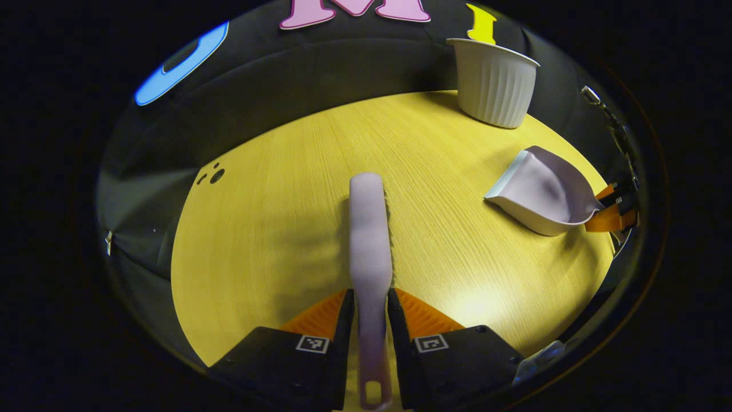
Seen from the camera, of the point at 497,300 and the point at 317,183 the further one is the point at 317,183.
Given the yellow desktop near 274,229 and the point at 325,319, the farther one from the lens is the yellow desktop near 274,229.
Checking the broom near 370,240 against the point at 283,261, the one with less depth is the broom near 370,240.
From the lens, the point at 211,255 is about 217 millimetres away.
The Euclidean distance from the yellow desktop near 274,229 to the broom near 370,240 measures 154 millimetres.
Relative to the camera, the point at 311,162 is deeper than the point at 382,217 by 135 millimetres.
